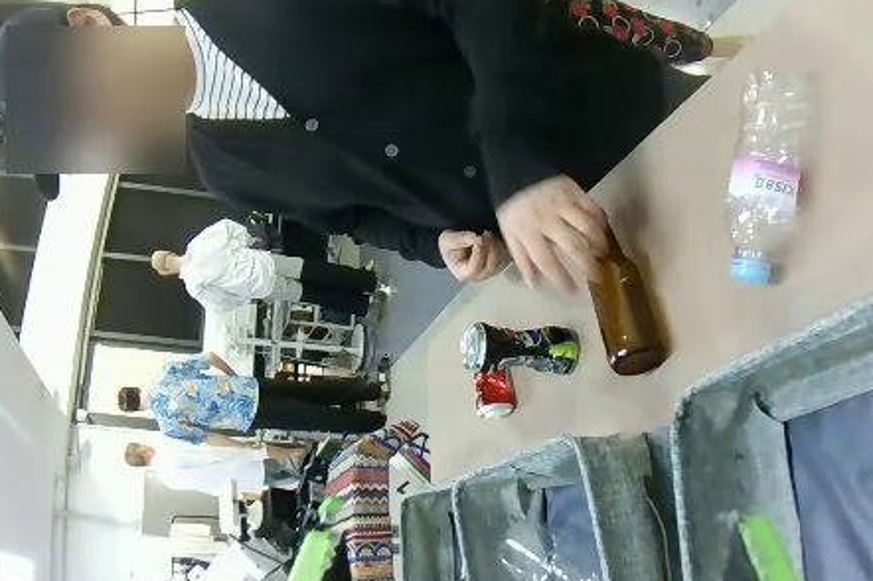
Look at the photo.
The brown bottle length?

12.1 centimetres

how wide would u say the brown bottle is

5.4 centimetres

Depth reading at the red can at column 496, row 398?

96.2 centimetres

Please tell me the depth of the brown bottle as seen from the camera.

67.6 centimetres

